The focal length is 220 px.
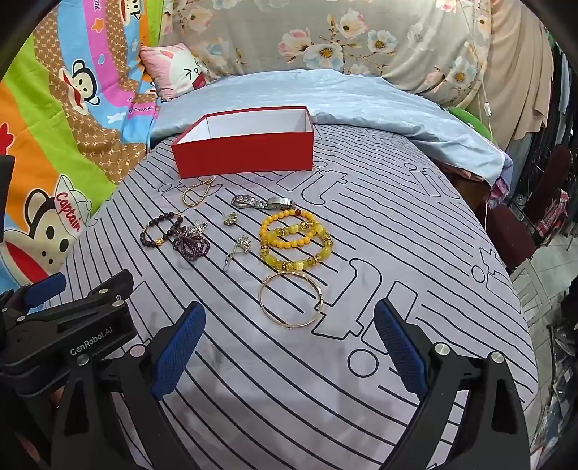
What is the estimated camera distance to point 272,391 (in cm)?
14.5

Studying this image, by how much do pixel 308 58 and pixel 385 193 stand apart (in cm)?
113.5

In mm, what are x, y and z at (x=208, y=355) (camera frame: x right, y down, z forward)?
(-69, 94, 164)

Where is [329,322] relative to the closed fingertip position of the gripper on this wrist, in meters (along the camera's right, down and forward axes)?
(0.033, 0.032, 0.055)

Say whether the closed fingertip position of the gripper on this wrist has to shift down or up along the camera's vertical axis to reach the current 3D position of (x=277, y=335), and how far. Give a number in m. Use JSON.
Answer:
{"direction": "down", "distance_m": 0.041}

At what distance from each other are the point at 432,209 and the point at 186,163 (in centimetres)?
39.5

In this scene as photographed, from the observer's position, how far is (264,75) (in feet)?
3.14

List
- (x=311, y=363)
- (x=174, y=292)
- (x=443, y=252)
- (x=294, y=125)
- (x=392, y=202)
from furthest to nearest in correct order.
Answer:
1. (x=294, y=125)
2. (x=392, y=202)
3. (x=443, y=252)
4. (x=174, y=292)
5. (x=311, y=363)

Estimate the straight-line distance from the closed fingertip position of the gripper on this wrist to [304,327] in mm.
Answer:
65

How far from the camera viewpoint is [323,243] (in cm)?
24.6

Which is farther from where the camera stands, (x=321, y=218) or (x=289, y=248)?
(x=321, y=218)

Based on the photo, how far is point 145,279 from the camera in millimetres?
215

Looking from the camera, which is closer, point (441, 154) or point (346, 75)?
point (441, 154)

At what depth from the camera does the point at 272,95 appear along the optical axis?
623mm

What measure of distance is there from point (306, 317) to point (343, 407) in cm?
8.6

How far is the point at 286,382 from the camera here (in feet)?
0.49

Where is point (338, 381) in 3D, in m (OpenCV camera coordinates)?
(0.038, 0.109, 0.149)

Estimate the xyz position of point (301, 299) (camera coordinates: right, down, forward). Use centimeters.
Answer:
(1.0, 5.1, 20.1)

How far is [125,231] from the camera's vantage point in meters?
0.27

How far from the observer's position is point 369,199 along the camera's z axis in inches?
11.64

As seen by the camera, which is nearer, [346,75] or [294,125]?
[294,125]

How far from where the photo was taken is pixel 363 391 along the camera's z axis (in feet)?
0.47

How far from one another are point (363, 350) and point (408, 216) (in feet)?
0.63

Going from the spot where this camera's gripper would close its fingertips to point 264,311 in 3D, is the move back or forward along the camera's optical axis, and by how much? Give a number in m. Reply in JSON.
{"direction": "forward", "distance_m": 0.063}

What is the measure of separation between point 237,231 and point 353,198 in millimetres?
163

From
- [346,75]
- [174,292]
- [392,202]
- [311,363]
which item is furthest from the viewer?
[346,75]

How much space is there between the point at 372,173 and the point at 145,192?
39.3 centimetres
